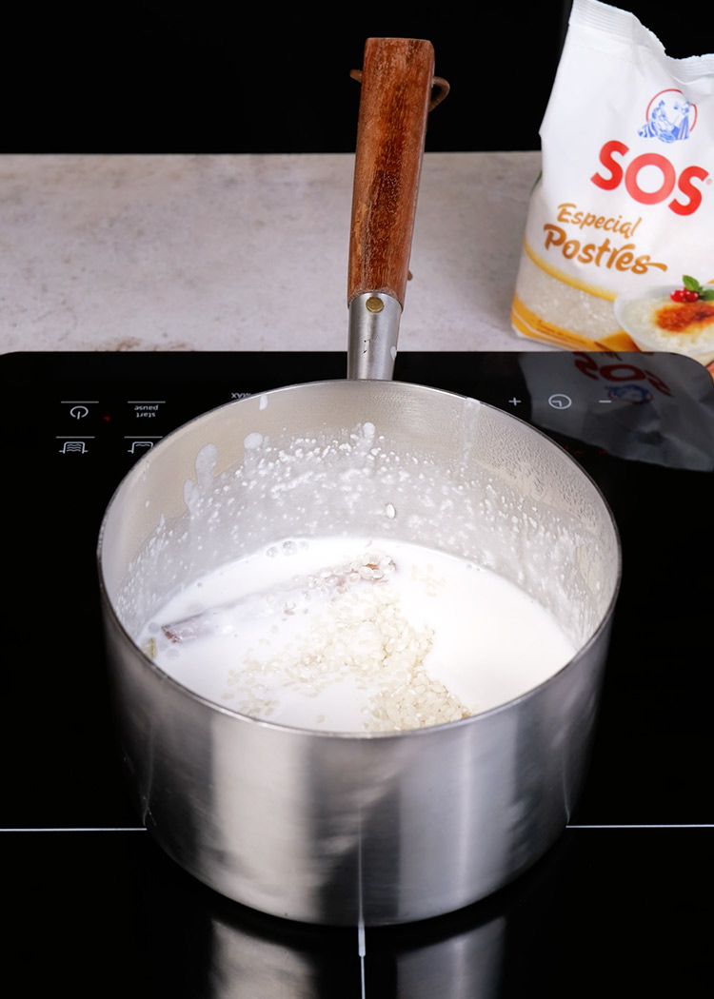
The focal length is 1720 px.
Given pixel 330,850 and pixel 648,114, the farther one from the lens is pixel 648,114.
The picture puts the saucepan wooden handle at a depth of 0.667m.
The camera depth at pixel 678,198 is 0.752m.
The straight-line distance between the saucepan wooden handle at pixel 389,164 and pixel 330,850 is 0.278m.
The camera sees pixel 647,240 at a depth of 0.766m.
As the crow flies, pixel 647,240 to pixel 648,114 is 0.055m.
